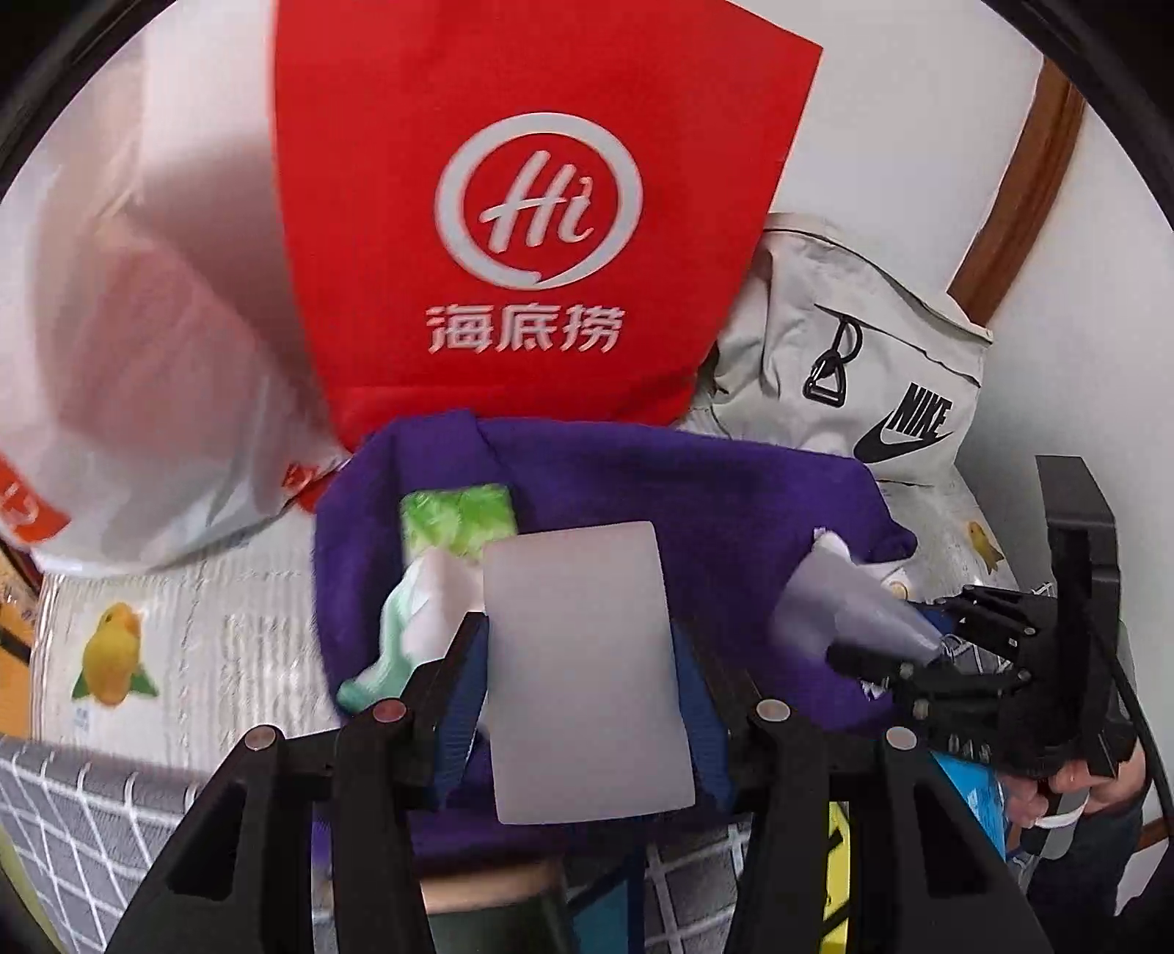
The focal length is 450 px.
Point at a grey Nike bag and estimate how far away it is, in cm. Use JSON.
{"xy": [833, 359], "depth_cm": 26.1}
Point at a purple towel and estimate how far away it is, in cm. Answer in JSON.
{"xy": [735, 511], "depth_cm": 28.0}
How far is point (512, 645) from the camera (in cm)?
11.8
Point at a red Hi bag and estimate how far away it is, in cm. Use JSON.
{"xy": [527, 197], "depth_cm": 15.1}
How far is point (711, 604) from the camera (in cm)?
24.0
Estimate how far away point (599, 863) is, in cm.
15.5
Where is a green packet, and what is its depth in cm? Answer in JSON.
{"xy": [458, 521], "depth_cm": 20.5}
